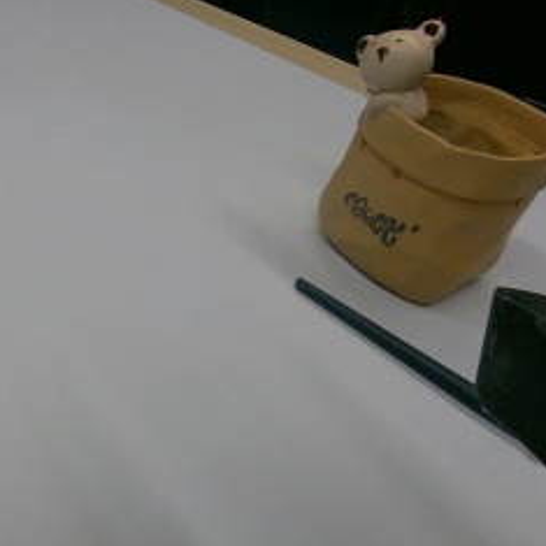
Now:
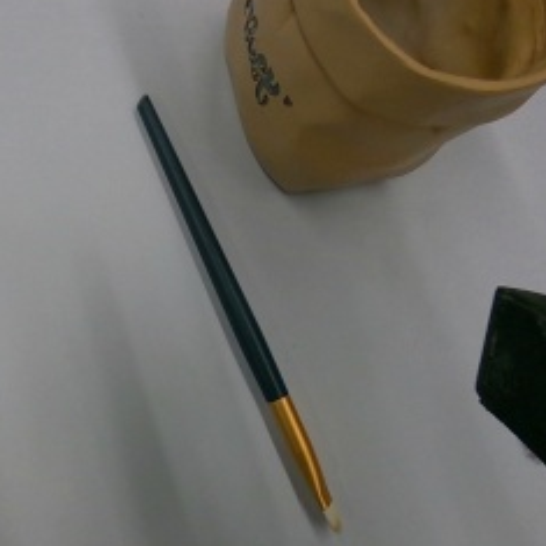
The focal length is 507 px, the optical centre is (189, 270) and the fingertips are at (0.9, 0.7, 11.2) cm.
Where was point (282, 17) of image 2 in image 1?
[390, 181]
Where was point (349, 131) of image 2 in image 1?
[468, 224]
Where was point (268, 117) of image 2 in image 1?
[398, 250]
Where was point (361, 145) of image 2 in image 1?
[478, 231]
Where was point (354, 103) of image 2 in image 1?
[471, 199]
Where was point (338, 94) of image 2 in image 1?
[457, 200]
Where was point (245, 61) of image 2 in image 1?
[361, 229]
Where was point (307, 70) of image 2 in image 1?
[426, 199]
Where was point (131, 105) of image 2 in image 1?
[290, 286]
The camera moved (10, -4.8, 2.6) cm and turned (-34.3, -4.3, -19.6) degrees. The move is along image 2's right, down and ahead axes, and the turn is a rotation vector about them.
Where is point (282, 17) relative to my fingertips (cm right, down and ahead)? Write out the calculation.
In image 1: (390, 181)
Lens distortion: small
Corrected for the turn = (390, 181) rotated by (34.3, 4.3, 19.6) degrees = (596, -102)
Shift in x = 596 - 282 = 314 px
Pixels from centre = 596 - 189 = 407 px
Depth = (focal length · move right - pixels from centre · move ahead) / shift = (507 · 10 - 407 · 2.6) / 314 = (5070 - 1058.2) / 314 = 4011.8 / 314 = 12.8 cm
Right of the camera = (x - centre x) · depth / focal length = (282 - 189) · 12.8 / 507 = 2.3 cm
Down from the camera = (y - centre y) · depth / focal length = (17 - 270) · 12.8 / 507 = -6.4 cm
Offset = (right, down, depth) - fingertips = (2.3, -6.4, 12.8) - (0.9, 0.7, 11.2) = (1.4, -7.1, 1.6) cm
Is that point where the fingertips would close? no
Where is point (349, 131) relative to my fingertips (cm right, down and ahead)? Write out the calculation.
In image 1: (468, 224)
Lens distortion: small
Corrected for the turn = (468, 224) rotated by (34.3, 4.3, 19.6) degrees = (646, -2)
Shift in x = 646 - 349 = 297 px
Pixels from centre = 646 - 189 = 457 px
Depth = (focal length · move right - pixels from centre · move ahead) / shift = (507 · 10 - 457 · 2.6) / 297 = (5070 - 1188.2) / 297 = 3881.8 / 297 = 13.1 cm
Right of the camera = (x - centre x) · depth / focal length = (349 - 189) · 13.1 / 507 = 4.1 cm
Down from the camera = (y - centre y) · depth / focal length = (131 - 270) · 13.1 / 507 = -3.6 cm
Offset = (right, down, depth) - fingertips = (4.1, -3.6, 13.1) - (0.9, 0.7, 11.2) = (3.2, -4.3, 1.9) cm
Is that point where the fingertips would close? no
